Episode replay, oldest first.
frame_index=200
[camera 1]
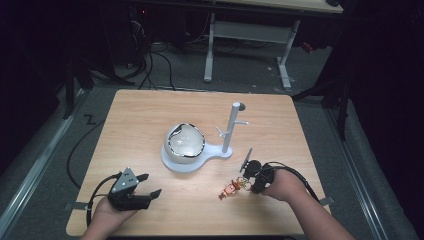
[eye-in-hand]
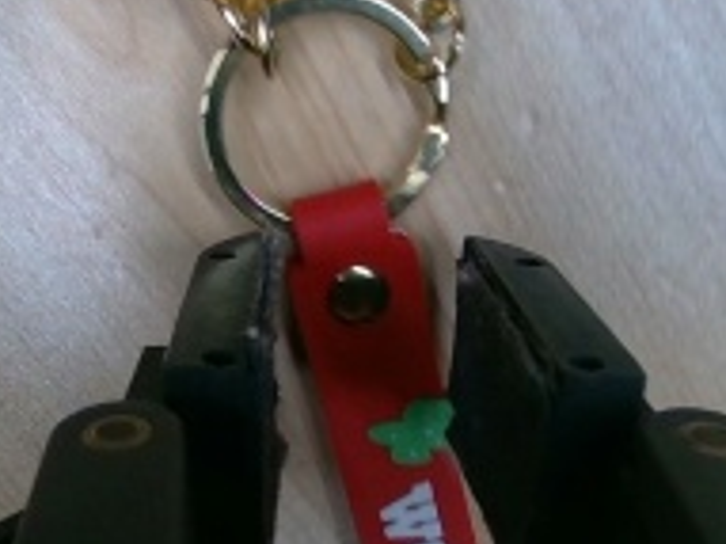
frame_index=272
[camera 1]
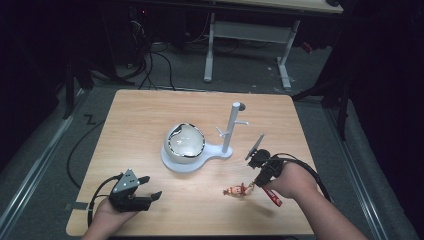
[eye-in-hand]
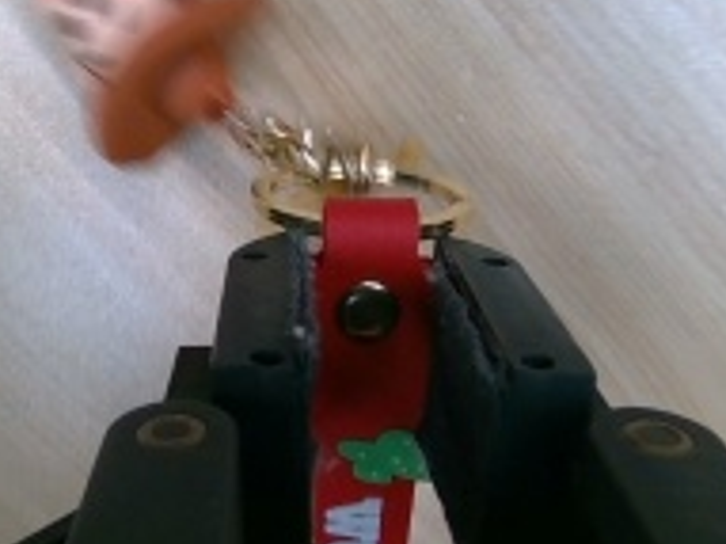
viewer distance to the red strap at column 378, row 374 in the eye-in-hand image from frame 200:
9.6 cm
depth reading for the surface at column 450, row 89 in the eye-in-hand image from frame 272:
17.5 cm
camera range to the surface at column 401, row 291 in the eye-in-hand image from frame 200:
9.4 cm
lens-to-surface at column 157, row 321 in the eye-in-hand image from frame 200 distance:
11.2 cm
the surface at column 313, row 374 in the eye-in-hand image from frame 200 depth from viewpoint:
9.5 cm
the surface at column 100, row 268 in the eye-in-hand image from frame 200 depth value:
10.9 cm
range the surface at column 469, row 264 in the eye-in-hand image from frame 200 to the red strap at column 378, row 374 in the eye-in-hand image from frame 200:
1.7 cm
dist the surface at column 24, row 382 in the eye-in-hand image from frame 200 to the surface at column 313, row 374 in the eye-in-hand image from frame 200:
4.5 cm
